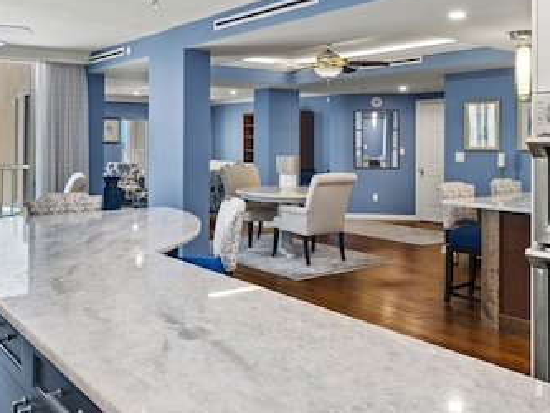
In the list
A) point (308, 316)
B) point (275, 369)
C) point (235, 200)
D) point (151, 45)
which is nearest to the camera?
point (275, 369)

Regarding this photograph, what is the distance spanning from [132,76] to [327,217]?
381 cm

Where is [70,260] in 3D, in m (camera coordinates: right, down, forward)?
(-0.77, 0.20, 2.12)

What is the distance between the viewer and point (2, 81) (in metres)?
7.88

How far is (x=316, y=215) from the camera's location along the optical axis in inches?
234

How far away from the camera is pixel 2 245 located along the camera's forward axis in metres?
2.37

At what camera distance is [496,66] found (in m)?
6.98

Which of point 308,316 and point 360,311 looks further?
point 360,311

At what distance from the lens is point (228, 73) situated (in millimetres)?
7909

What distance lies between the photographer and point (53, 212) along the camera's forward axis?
12.6 ft

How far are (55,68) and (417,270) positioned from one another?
4831 millimetres

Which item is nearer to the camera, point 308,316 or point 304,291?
point 308,316

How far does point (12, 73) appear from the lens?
24.8ft

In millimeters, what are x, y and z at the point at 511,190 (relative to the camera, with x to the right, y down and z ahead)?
(2091, -152, 5148)

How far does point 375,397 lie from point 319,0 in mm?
3311

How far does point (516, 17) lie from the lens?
4102mm

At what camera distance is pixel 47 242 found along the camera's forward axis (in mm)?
2498

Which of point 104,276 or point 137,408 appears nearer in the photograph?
point 137,408

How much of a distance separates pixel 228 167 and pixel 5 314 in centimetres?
638

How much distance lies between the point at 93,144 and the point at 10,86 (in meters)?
1.57

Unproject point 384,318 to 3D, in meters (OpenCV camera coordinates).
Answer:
(0.81, 0.82, 4.37)

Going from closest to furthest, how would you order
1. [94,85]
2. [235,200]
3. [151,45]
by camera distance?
[235,200] → [151,45] → [94,85]

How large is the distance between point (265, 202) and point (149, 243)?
4163mm
